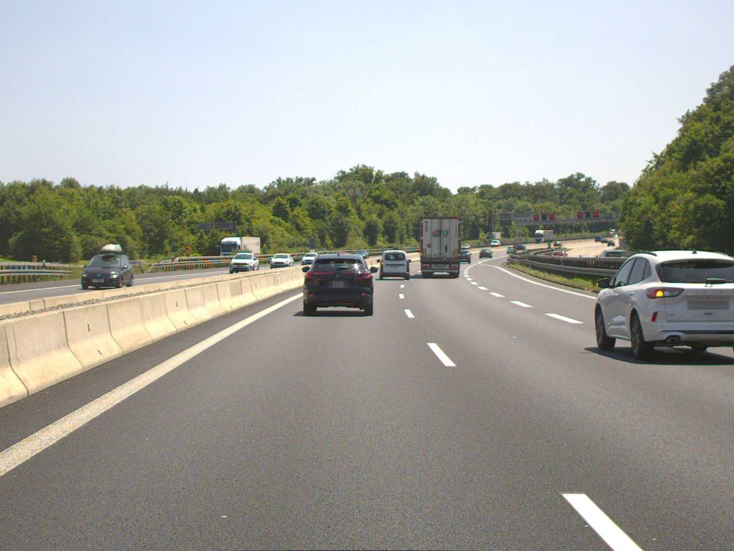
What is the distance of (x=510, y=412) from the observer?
15372 millimetres

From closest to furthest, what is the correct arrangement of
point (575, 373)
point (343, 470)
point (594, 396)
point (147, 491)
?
point (147, 491) < point (343, 470) < point (594, 396) < point (575, 373)

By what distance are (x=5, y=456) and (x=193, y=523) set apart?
313cm

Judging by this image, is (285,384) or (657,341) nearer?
(285,384)

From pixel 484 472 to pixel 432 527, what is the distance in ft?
7.20

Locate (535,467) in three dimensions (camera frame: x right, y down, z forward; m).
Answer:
(1.21, 1.38, 11.38)

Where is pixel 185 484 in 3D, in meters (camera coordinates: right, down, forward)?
(-1.21, 1.38, 10.44)

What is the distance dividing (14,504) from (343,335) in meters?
19.7

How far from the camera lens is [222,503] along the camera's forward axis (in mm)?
9622

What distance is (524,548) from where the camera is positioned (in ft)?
27.1

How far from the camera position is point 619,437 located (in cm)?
1335

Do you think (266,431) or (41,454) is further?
(266,431)

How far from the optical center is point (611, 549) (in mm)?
8248

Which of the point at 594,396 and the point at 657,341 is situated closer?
the point at 594,396

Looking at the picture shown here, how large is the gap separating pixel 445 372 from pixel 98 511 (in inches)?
454

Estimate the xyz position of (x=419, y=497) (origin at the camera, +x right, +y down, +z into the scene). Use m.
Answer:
(0.33, 1.40, 9.99)

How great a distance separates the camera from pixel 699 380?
19.6 m

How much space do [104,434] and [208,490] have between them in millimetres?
3091

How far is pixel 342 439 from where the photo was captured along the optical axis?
1288 cm

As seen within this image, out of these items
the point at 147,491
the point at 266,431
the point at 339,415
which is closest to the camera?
the point at 147,491

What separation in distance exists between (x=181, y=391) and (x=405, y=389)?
254 centimetres

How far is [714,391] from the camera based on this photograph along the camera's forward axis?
711 inches

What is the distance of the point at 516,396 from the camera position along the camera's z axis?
17.3m
